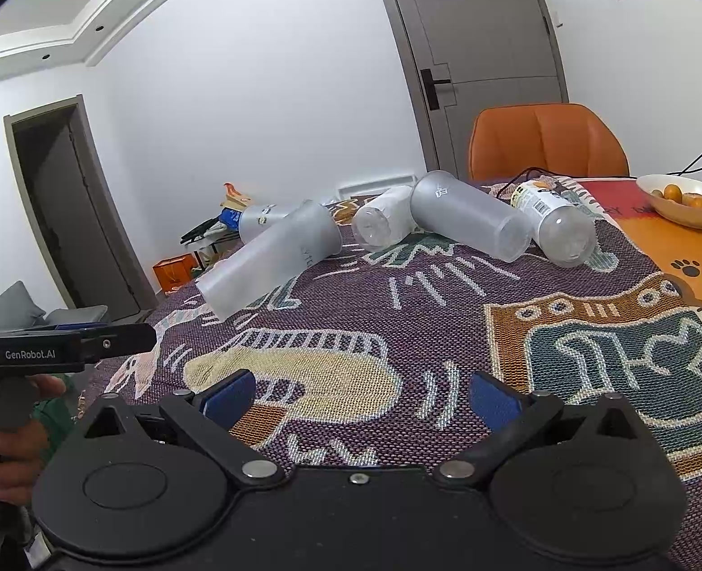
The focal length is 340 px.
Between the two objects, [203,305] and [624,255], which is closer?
[624,255]

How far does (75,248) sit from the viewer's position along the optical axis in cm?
233.2

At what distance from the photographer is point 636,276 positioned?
22.2 centimetres

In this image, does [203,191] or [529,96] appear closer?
[529,96]

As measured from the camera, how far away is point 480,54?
136.9 centimetres

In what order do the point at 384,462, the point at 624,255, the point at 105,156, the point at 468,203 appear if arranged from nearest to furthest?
the point at 384,462 < the point at 624,255 < the point at 468,203 < the point at 105,156

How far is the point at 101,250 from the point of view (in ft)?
7.653

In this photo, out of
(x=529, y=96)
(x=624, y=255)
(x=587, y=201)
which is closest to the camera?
(x=624, y=255)

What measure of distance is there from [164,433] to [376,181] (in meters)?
1.933

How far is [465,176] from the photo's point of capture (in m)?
1.732

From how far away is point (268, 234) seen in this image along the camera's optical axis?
41.4 centimetres

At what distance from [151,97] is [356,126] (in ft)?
5.070

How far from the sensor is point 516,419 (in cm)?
7.2

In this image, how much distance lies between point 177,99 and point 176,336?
2193 mm

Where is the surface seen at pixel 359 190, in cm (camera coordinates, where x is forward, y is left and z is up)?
(191.6, -4.9, 55.3)

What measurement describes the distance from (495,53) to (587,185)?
1355 mm

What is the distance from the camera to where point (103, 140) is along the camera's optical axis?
2.036 meters

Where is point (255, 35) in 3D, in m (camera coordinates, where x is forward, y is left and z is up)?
(1.549, 0.577, 1.503)

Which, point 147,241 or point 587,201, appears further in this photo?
point 147,241

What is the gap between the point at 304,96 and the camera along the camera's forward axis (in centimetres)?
171.6

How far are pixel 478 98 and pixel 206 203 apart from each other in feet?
6.172

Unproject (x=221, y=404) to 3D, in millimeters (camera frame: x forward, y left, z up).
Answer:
(105, 45, -41)

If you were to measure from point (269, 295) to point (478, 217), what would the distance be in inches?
10.32
